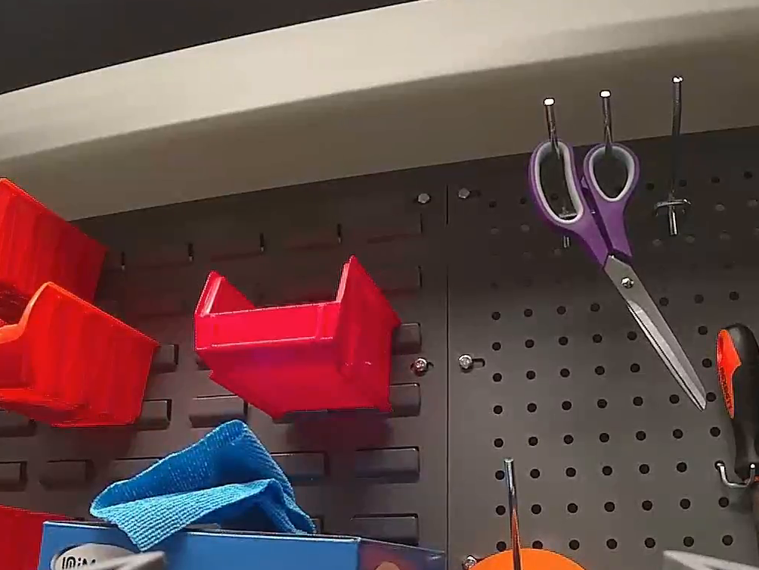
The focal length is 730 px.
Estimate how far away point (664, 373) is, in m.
0.53
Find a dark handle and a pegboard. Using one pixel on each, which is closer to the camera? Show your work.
Dark handle: pixel (740, 369), depth: about 47.8 cm
Pegboard: pixel (559, 390), depth: about 54.1 cm
Depths: 47.8 < 54.1
Answer: dark handle
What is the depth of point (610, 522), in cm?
50.0
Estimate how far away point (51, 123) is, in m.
0.96
